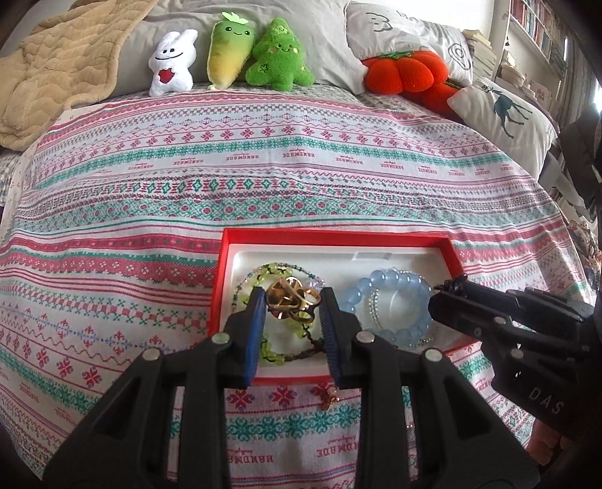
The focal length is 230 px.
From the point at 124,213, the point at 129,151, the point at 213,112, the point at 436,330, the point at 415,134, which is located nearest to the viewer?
the point at 436,330

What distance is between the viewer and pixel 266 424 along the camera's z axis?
113 mm

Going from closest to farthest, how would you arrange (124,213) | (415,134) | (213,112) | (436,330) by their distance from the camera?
(436,330) < (124,213) < (213,112) < (415,134)

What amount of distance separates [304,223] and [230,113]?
0.223 metres

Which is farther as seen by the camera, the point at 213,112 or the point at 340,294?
the point at 213,112

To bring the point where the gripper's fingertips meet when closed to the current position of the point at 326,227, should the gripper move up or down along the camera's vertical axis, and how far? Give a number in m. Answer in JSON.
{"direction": "up", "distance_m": 0.044}

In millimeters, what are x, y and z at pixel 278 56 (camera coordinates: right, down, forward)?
(-28, -403, 403)

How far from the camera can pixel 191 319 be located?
15.3 cm

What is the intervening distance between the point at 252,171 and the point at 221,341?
0.209m

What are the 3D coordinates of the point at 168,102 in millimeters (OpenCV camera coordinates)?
(-204, -225, 298)

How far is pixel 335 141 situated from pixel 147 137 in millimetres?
276

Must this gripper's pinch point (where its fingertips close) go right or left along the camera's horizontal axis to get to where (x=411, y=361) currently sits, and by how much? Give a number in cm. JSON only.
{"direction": "right", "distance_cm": 4.2}

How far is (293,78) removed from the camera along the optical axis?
0.455 m

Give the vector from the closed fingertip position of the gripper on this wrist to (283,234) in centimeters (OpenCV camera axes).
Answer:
(-0.5, -3.6, 2.0)

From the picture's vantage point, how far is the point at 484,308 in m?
0.084

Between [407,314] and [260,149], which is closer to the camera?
[407,314]

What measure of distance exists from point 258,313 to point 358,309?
2.80 inches

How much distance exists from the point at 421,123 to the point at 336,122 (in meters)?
0.189

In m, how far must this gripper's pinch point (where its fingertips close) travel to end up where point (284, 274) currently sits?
0.019

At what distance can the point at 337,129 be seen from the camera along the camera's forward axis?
0.318m

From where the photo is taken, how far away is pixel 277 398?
0.127 m

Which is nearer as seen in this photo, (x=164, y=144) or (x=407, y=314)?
(x=407, y=314)

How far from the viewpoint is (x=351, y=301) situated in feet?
0.458

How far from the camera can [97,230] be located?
0.175m

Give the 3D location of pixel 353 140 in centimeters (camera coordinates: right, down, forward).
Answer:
(9.3, -14.4, 31.5)

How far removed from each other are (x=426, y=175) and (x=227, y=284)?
0.330 meters

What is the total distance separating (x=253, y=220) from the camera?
0.207 meters
